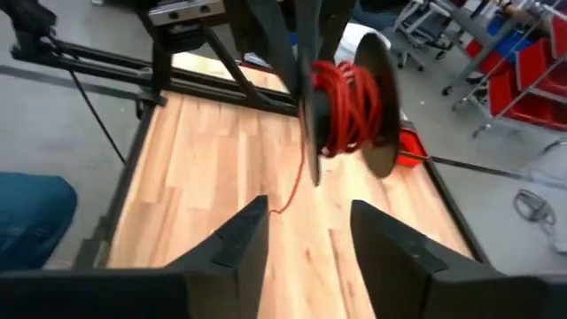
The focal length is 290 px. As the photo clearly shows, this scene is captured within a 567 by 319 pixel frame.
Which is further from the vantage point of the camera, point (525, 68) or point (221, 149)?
point (525, 68)

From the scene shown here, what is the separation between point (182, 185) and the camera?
51.8 cm

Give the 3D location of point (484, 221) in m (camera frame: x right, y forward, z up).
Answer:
(1.440, 2.053, -0.436)

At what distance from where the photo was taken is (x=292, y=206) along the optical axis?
57.1 centimetres

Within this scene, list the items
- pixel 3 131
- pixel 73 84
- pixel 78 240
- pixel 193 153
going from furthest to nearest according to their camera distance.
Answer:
pixel 73 84 > pixel 3 131 > pixel 78 240 > pixel 193 153

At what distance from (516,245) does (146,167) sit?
2453mm

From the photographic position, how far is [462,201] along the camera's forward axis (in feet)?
6.933

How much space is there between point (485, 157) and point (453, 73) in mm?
1761

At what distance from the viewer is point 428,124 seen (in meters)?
2.730

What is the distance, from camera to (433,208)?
0.712 metres

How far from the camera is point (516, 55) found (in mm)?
2782

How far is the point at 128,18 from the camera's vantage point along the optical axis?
215.3 centimetres

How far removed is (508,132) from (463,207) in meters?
1.838

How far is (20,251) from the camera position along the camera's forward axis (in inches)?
21.05

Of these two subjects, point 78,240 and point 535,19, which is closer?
point 78,240

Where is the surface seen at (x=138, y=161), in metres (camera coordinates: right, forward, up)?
(-0.267, 0.520, -0.002)

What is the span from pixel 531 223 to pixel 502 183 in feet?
1.276
